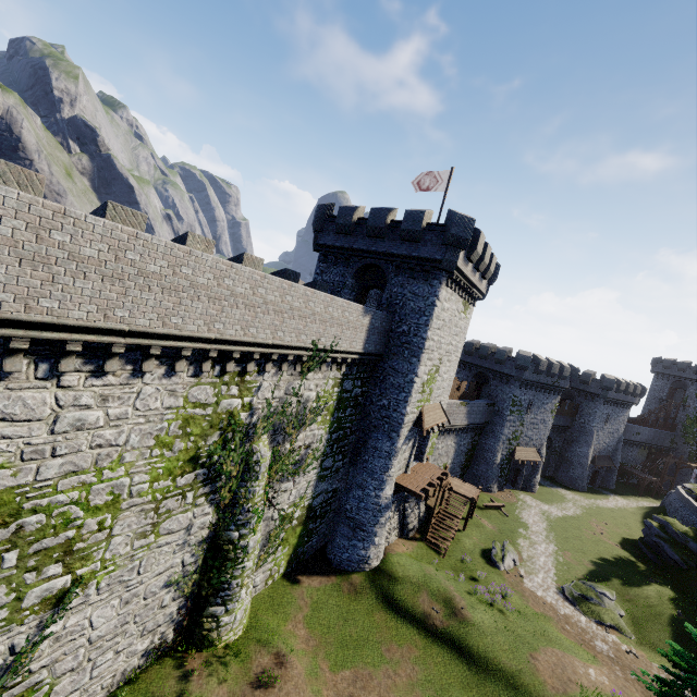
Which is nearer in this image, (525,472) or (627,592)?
(627,592)

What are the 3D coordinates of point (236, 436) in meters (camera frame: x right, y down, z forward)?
(-4.47, 3.51, 13.96)

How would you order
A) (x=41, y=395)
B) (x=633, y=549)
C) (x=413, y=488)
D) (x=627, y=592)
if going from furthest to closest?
1. (x=633, y=549)
2. (x=627, y=592)
3. (x=413, y=488)
4. (x=41, y=395)

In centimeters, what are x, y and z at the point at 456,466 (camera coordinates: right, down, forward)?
(1277, 1392, 4106)

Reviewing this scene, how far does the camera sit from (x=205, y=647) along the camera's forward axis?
14.5 m

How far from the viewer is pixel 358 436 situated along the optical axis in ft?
77.2

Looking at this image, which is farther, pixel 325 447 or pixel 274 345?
pixel 325 447

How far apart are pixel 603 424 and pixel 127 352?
62838 millimetres

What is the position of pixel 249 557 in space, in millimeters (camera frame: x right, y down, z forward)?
(-4348, 9201, 15375)

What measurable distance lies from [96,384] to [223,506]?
7.98 meters

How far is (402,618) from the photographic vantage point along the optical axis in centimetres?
1986

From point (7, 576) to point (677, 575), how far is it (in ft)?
156

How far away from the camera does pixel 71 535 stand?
32.5 ft

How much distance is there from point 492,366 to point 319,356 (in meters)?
33.1

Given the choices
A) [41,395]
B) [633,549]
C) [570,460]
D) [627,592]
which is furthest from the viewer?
[570,460]

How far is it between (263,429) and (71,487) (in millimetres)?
7108

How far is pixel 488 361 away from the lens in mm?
44469

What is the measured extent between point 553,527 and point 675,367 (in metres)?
51.8

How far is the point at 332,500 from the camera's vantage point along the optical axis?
2331 centimetres

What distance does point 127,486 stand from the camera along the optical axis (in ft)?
35.9

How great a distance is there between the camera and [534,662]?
60.5 ft

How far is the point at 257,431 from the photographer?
1477 cm

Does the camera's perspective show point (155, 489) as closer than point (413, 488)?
Yes
